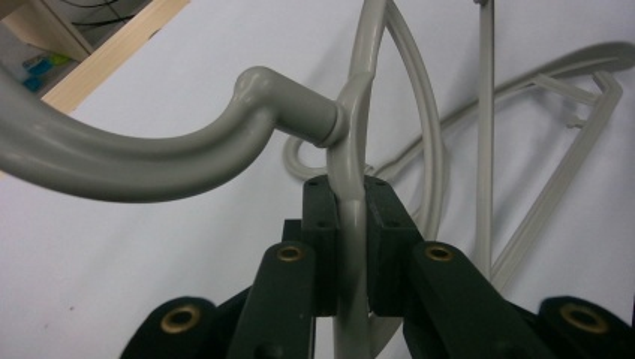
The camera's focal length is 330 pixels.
> I'm trying to tell which is farther from the camera, point [38, 36] or point [592, 141]. Answer in JSON.
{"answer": "point [38, 36]"}
> Can you tell how far point [252, 195] is from the camera (inches)? Answer in JSON.
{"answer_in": 10.5}
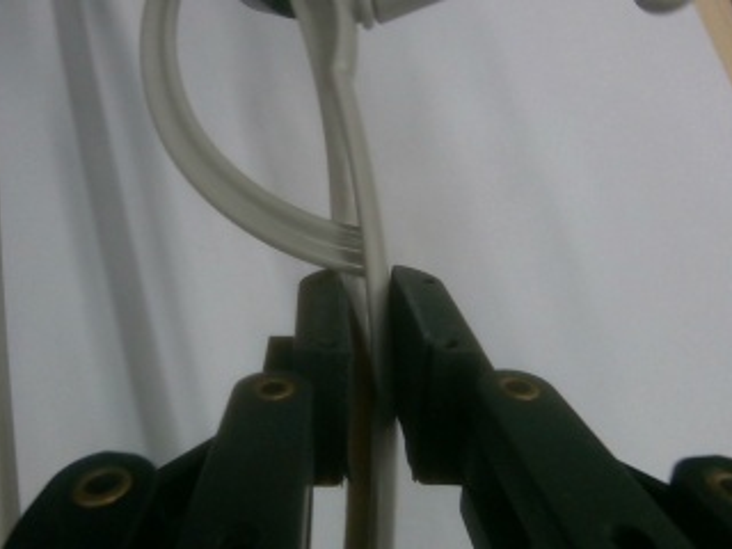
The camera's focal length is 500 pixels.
> I'm trying to tell which is farther from the camera, point [559, 454] or point [202, 122]. Answer in JSON.
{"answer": "point [202, 122]"}
> Can you tell how far point [435, 415] is from the camera (inches)? Answer in JSON.
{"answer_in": 3.0}
